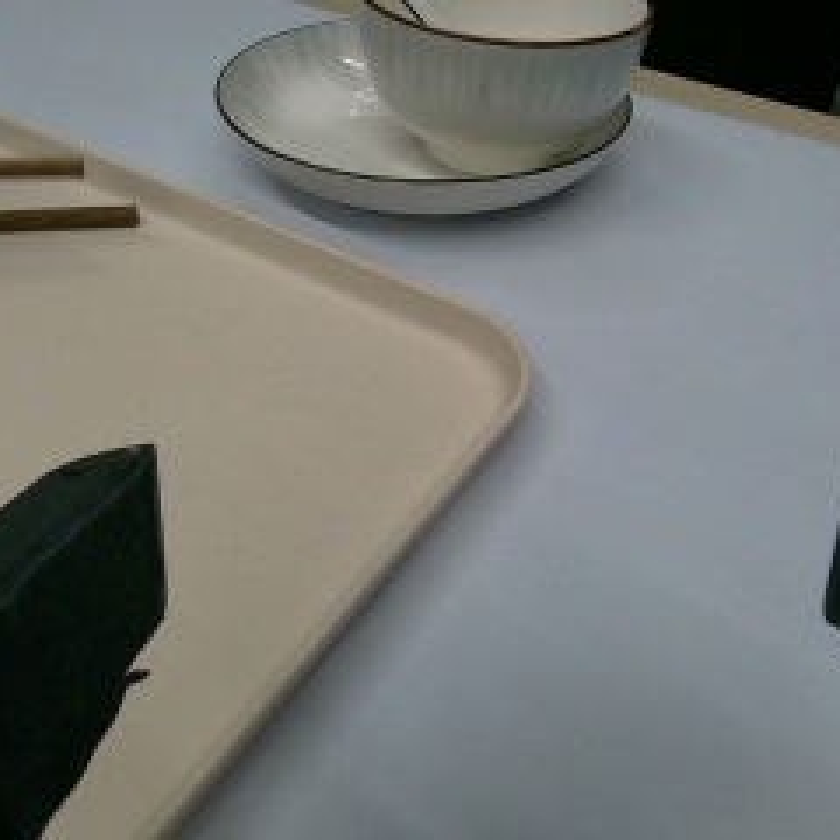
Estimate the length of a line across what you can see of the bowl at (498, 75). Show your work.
True span ≈ 9.6 cm
Opposite edges: (376, 87), (628, 87)
Span in the image = 628 - 376 = 252 px
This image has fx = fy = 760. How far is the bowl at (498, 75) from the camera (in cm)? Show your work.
Depth = focal length · true span / span in the image = 760 · 9.6 / 252 = 29.0 cm
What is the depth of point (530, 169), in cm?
30.2
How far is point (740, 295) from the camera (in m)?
0.28
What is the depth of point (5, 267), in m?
0.27
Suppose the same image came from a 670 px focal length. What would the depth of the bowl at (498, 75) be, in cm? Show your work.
Depth = focal length · true span / span in the image = 670 · 9.6 / 252 = 25.5 cm
